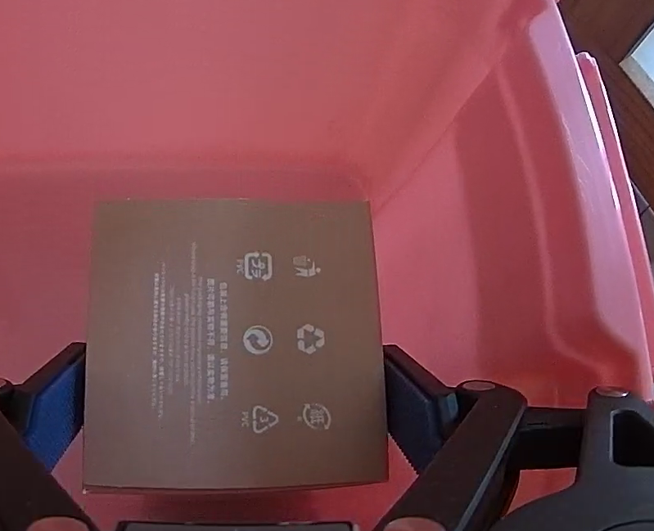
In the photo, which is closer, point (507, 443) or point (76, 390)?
point (507, 443)

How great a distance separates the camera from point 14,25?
169 millimetres

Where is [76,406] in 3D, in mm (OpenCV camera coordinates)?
(-52, 31, 118)

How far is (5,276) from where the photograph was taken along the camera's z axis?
0.235 meters

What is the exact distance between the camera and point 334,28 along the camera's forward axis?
0.607 ft

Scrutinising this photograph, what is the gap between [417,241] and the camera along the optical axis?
20.5cm

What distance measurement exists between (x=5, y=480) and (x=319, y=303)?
0.253 feet

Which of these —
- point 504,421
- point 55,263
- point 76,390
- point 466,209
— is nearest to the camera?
point 504,421

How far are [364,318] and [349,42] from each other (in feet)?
0.340

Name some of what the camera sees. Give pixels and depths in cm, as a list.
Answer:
- brown box (234, 336): 12.5 cm
- pink bin (136, 9): 17.1 cm

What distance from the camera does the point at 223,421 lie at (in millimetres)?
119

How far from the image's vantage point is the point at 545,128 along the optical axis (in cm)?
13.1

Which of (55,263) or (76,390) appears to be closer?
(76,390)

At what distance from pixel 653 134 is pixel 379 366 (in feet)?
0.750

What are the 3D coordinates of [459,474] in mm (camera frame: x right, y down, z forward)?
(18, 28, 78)

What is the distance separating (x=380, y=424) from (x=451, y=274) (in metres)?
0.067

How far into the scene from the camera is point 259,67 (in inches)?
7.90

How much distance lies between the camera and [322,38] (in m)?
0.190
